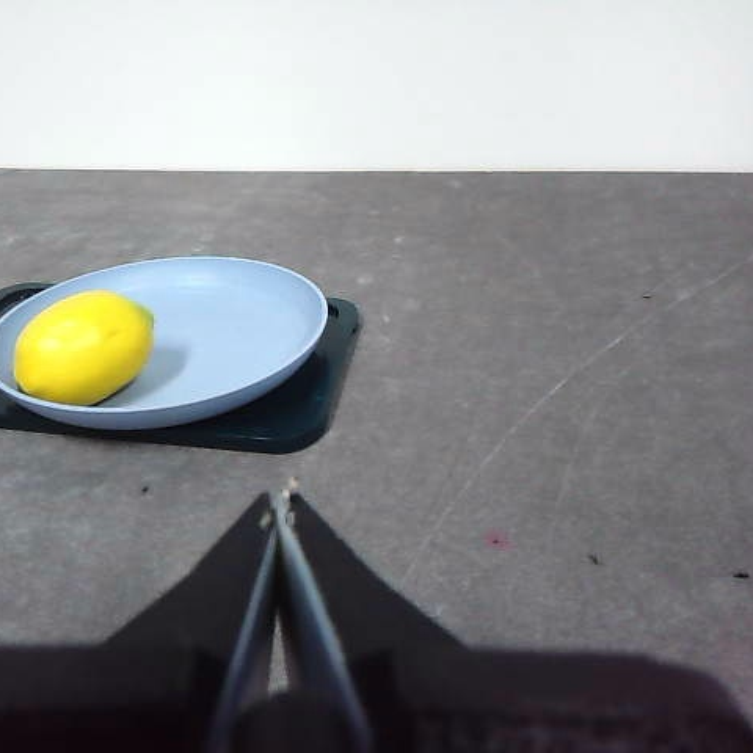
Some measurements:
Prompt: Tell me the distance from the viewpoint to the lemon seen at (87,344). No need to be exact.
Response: roughly 35cm

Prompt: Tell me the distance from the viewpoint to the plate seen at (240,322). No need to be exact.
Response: roughly 45cm

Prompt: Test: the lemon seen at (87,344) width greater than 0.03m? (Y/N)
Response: Y

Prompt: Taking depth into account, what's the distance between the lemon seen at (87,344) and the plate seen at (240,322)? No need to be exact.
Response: roughly 12cm

